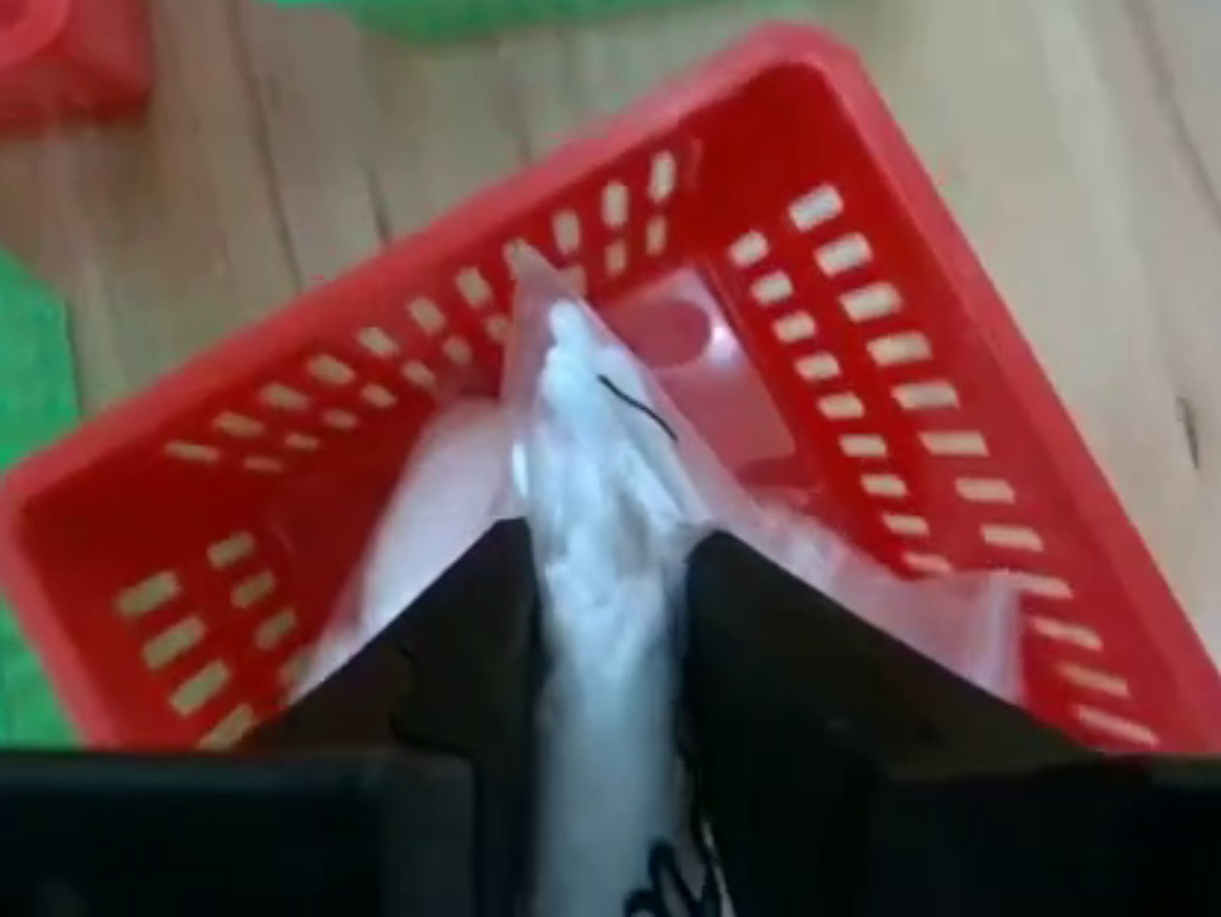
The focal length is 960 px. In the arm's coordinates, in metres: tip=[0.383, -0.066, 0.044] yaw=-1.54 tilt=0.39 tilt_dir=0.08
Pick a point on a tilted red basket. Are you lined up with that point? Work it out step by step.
Tilted red basket: at (865, 228)
Spot straight below the gripper: (606, 551)
Offset right in the image: about 0.031 m
Offset up in the image: about 0.038 m
Image right, in the arm's axes = (cos(yaw), sin(yaw)) = (cos(-1.54), sin(-1.54)) = (0.031, -1.000)
Image up, in the arm's axes = (-sin(yaw), cos(yaw)) = (1.000, 0.031)
Move = offset right * image right + offset up * image up = 0.031 * (0.031, -1.000) + 0.038 * (1.000, 0.031) = (0.039, -0.030) m
New position = tip + move = (0.383, -0.066) + (0.039, -0.030) = (0.422, -0.096) m
Length of the move = sqrt(0.039^2 + (-0.030)^2) = 0.049 m
Lined up (within 0.02 m)? 0.049 >= 0.02, so no
